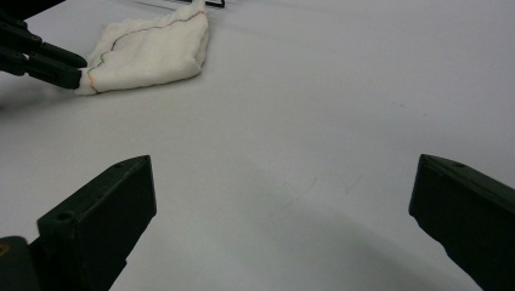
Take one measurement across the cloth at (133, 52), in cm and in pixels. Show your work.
Real size ≈ 12.9 cm
Opposite edges: (88, 63), (208, 35)
Size in the image = √((208 - 88)² + (63 - 35)²) = 123 px
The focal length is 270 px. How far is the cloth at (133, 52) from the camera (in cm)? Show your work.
Distance = focal length · real size / size in the image = 270 · 12.9 / 123 = 28.3 cm
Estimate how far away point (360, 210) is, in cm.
13.5
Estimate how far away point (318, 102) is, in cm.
19.1
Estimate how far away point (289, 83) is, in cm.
21.1
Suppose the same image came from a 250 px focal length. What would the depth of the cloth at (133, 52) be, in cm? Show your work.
Distance = focal length · real size / size in the image = 250 · 12.9 / 123 = 26.2 cm
